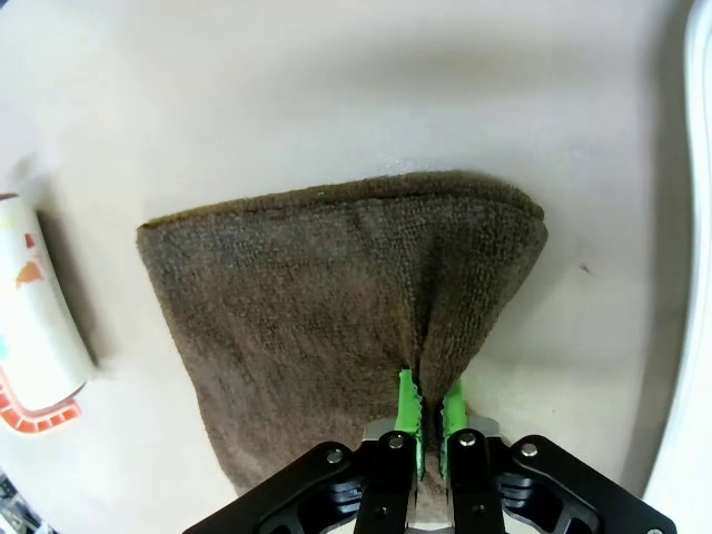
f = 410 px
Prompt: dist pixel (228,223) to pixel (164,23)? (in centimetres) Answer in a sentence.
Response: The direct distance between pixel (228,223) and pixel (164,23) works out to 8.8 centimetres.

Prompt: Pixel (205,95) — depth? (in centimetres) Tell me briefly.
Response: The depth at pixel (205,95) is 13.5 centimetres.

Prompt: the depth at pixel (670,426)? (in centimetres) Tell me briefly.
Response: Looking through the camera, pixel (670,426) is about 13.7 centimetres away.

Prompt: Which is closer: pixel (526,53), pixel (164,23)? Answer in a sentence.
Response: The nearer to the camera, of pixel (526,53) and pixel (164,23), is pixel (526,53).

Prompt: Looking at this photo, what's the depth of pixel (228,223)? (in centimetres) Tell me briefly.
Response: Pixel (228,223) is at a depth of 14.6 centimetres.

